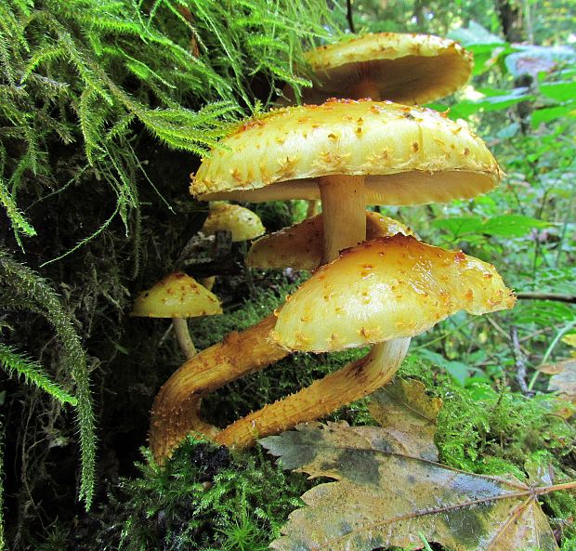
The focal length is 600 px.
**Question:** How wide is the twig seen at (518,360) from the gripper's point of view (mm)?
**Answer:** 5 millimeters

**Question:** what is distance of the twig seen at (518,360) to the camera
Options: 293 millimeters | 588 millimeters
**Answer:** 293 millimeters

